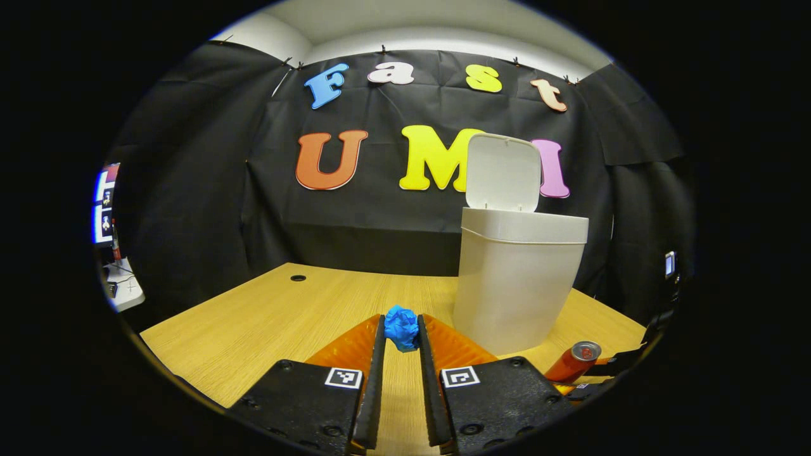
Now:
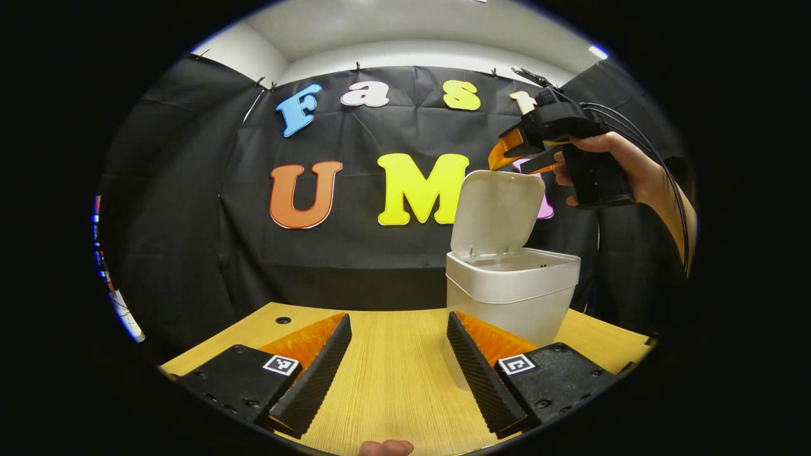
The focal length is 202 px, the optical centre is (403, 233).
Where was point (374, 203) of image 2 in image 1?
[396, 169]
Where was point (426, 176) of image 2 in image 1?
[447, 147]
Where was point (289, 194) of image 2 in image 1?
[316, 158]
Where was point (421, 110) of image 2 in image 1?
[444, 89]
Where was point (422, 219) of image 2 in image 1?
[441, 186]
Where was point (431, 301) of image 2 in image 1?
[445, 267]
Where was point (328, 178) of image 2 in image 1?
[354, 145]
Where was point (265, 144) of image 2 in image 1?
[293, 115]
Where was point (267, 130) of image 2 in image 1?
[294, 103]
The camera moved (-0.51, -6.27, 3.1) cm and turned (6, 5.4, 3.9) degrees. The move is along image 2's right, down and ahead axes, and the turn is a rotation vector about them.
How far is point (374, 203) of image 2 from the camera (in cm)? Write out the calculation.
Match in image 1: (396, 169)
Lens distortion: too large to triangulate
Depth ≈ 63.5 cm
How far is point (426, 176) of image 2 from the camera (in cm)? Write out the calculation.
Match in image 1: (447, 147)
Lens distortion: too large to triangulate
Depth ≈ 65.1 cm
